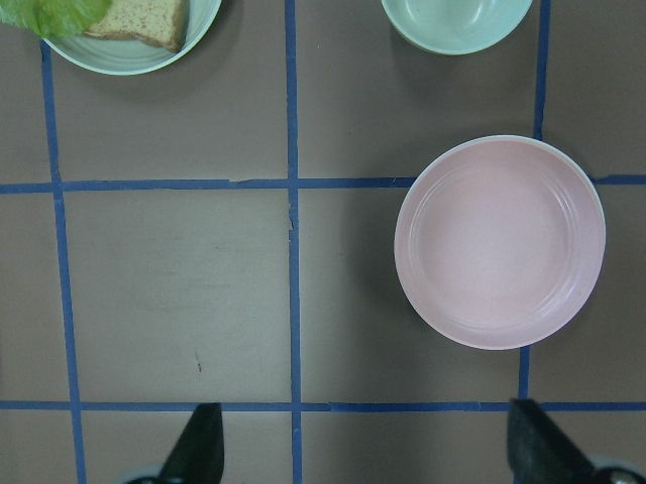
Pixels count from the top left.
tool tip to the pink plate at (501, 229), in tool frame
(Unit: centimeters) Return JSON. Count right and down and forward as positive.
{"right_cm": 16.1, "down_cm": -3.7, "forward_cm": 31.7}
